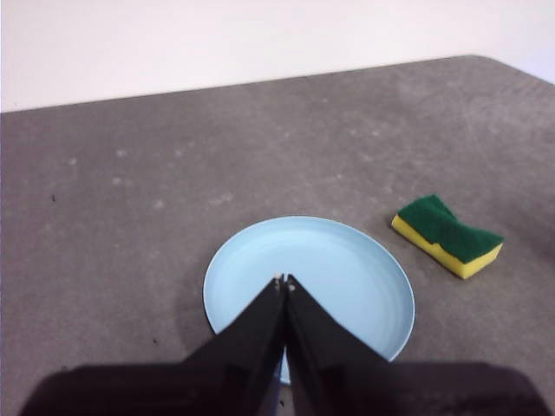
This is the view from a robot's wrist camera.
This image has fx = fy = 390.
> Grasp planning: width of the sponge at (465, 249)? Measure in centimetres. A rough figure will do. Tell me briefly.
5cm wide.
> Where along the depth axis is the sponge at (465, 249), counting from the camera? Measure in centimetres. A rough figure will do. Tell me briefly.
I'd estimate 42cm.
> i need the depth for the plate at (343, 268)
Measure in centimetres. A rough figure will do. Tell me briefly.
Maybe 43cm.
